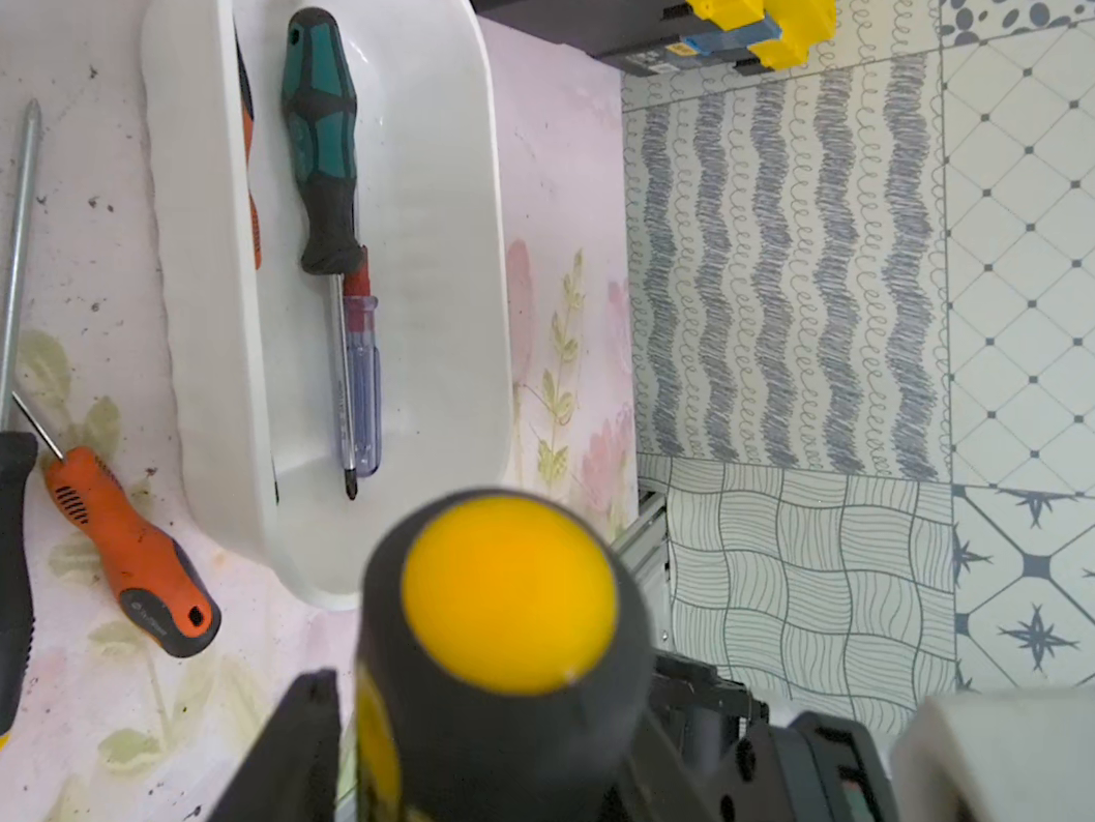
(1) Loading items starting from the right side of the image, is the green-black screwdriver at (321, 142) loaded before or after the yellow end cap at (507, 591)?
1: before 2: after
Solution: 2
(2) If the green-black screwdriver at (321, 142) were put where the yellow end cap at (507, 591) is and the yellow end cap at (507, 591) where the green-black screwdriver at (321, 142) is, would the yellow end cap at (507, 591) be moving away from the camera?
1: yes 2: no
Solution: 1
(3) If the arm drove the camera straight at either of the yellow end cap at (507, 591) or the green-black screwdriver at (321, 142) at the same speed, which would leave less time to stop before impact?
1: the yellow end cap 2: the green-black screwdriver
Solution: 1
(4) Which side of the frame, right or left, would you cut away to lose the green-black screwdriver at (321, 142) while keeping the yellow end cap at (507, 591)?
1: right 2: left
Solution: 2
